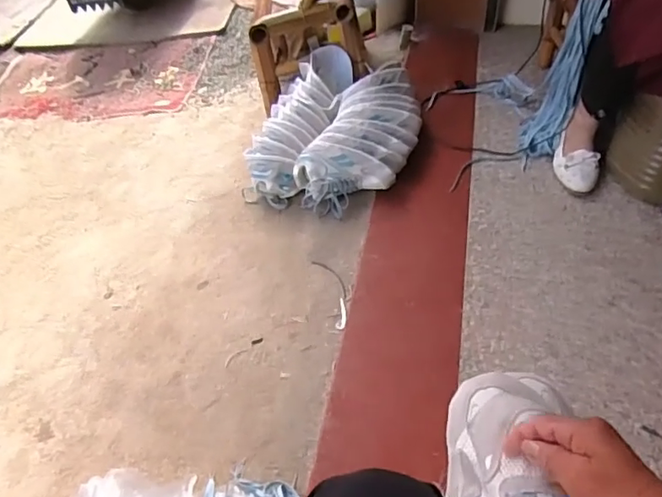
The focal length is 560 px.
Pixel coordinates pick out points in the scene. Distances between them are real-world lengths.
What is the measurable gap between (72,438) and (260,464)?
0.392m

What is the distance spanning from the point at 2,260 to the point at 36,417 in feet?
1.676

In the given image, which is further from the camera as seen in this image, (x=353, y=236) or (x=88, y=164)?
(x=88, y=164)

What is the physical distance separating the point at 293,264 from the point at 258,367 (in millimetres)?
260

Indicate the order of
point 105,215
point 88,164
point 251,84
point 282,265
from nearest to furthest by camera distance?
point 282,265 < point 105,215 < point 88,164 < point 251,84

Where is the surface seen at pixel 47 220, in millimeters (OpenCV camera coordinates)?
(-747, -75, 1474)

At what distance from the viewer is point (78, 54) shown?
81.07 inches

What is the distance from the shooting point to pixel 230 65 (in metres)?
1.938

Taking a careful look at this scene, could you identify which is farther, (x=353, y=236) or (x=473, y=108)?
(x=473, y=108)

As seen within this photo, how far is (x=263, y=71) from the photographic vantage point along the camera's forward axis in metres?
1.509

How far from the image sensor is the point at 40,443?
41.01 inches

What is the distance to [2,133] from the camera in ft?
5.885

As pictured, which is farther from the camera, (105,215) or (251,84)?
(251,84)

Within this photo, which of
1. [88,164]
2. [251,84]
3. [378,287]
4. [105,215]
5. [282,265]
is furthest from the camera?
[251,84]

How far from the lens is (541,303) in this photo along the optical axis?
1.063 meters

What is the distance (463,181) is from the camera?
1289mm

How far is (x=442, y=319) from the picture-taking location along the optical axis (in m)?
1.050

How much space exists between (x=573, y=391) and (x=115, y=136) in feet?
4.675

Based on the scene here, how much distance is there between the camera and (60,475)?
0.999 meters

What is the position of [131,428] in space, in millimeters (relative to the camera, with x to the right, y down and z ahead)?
(-368, 333, 1031)

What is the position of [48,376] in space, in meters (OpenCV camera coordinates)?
(-0.571, 0.258, 1.129)

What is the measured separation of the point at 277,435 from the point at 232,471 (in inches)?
3.55

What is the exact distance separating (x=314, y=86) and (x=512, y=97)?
1.744 ft
